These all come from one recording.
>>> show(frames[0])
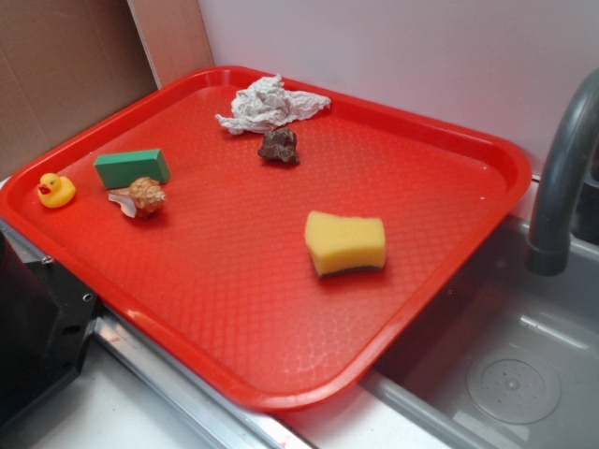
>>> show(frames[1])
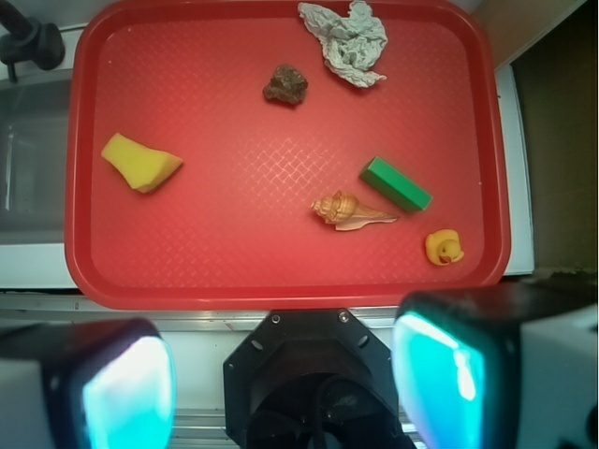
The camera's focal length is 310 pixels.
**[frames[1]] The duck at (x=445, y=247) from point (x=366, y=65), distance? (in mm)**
Somewhere around 178 mm.

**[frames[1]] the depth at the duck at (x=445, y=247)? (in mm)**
Somewhere near 268 mm.

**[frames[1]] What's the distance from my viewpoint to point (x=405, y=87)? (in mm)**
That's 297 mm.

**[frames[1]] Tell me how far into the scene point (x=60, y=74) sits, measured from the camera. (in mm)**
The camera is 297 mm from point (x=60, y=74).

